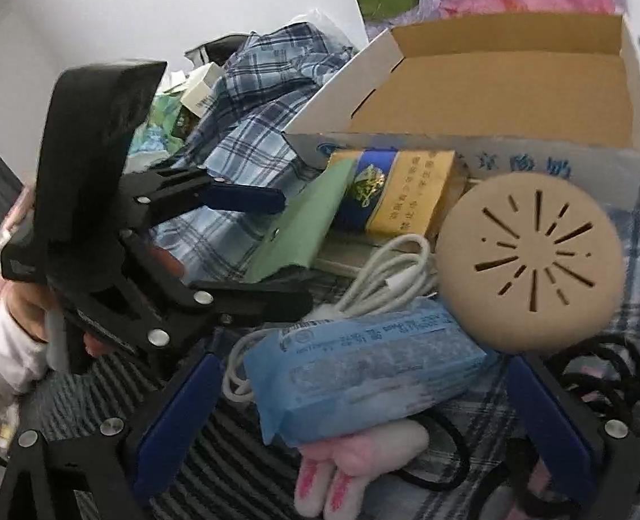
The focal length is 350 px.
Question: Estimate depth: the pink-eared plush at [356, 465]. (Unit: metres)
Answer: 0.096

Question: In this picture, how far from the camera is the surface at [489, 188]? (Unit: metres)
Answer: 0.133

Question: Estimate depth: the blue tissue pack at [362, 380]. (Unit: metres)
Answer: 0.100

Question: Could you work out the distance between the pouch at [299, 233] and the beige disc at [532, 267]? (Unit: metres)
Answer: 0.110

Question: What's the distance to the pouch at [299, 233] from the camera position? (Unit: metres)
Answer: 0.175

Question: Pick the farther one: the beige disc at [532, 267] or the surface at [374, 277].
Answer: surface at [374, 277]

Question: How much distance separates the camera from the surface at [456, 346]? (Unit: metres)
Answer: 0.109

